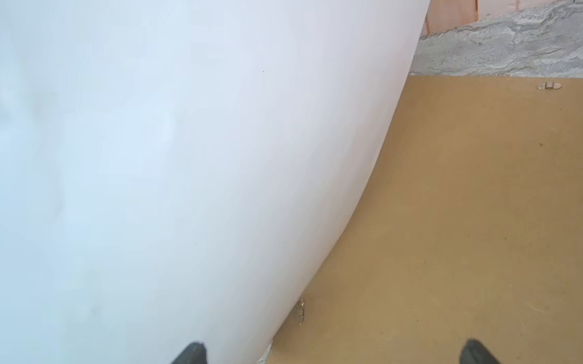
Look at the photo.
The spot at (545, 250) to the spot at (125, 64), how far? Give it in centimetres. About 32.2 cm
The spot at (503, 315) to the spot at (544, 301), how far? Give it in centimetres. About 3.3 cm
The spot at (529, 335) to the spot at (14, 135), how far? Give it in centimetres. About 33.3 cm
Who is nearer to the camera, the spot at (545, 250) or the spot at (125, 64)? The spot at (125, 64)
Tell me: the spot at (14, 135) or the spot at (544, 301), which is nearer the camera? The spot at (14, 135)
